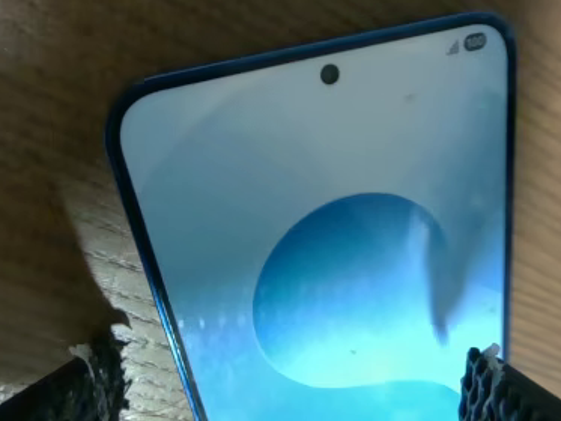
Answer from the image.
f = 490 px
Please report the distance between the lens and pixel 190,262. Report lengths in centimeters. around 8.7 centimeters
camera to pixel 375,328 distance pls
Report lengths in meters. around 0.103 meters
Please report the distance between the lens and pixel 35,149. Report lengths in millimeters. around 79 millimeters
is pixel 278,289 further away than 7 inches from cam no
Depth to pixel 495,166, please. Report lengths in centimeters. around 9.9 centimeters
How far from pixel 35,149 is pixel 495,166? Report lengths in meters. around 0.086 meters
